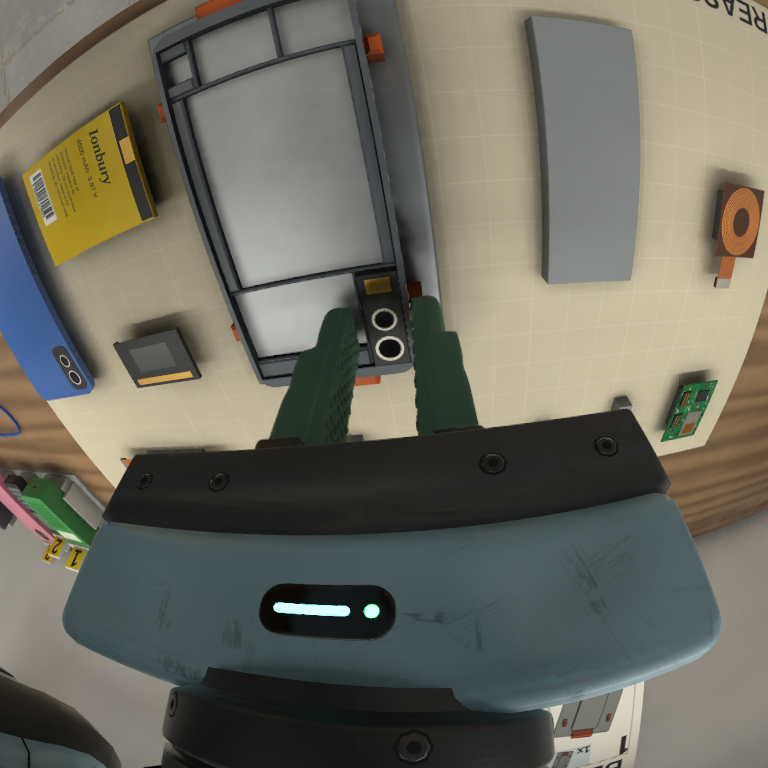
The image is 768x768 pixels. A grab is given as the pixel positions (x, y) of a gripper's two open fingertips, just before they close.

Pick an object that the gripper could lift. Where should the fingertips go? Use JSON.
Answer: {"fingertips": [[141, 311], [181, 387]]}

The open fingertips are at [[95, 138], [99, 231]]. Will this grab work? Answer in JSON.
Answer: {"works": false, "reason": "too_narrow"}

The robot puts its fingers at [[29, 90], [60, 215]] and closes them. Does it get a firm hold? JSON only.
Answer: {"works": false, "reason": "finger_hits_object"}

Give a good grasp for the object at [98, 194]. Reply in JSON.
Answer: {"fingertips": [[73, 119], [117, 255]]}

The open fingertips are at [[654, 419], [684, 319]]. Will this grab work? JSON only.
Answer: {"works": false, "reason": "slips"}

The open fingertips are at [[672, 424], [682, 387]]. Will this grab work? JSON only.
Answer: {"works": false, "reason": "too_narrow"}

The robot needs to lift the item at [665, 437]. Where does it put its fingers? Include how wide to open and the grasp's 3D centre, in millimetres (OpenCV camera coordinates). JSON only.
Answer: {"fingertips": [[661, 378], [705, 420]], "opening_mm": 82, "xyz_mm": [213, 12, 205]}

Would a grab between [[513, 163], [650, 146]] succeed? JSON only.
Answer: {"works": true}

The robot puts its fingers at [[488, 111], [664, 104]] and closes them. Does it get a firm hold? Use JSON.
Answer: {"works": true}

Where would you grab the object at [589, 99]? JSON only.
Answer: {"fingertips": [[514, 152], [650, 159]]}

